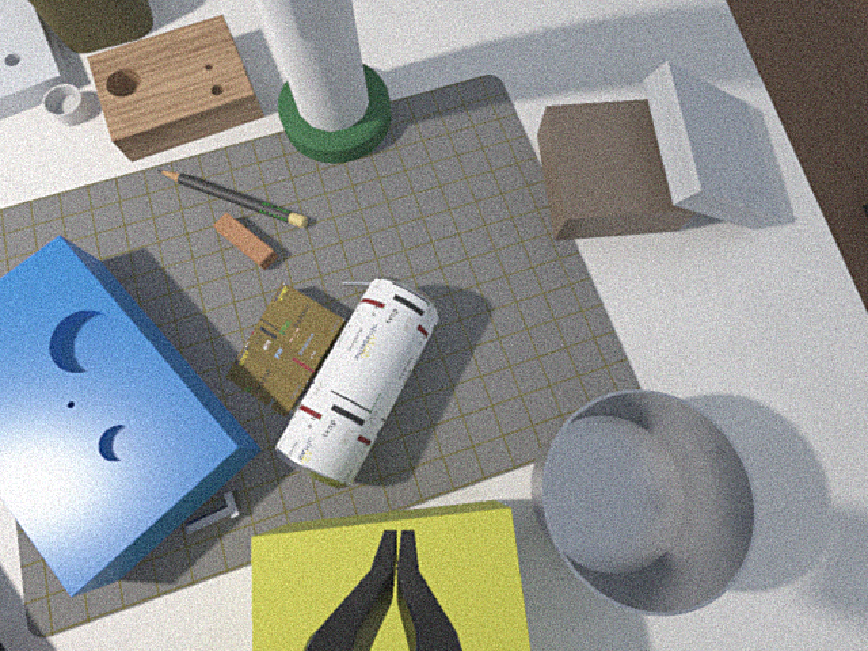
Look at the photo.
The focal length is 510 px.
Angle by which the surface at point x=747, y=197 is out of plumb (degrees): 60°
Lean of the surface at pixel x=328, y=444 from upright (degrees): 75°
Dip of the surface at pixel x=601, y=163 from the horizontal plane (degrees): 0°
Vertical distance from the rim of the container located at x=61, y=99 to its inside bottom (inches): 0.4 inches
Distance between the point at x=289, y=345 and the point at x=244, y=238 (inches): 3.6 inches
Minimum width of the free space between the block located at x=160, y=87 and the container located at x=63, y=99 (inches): 0.7 inches
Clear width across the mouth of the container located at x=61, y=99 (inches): 1.1 inches
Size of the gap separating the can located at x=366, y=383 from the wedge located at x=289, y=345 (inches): 0.3 inches
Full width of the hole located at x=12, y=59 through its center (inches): 0.5 inches
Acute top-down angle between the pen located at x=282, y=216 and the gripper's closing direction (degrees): 21°
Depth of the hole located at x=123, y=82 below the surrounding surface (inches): 0.7 inches
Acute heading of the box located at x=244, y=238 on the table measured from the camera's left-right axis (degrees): 39°
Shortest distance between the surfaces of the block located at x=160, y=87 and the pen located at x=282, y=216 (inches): 0.8 inches
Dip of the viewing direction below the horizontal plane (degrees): 74°
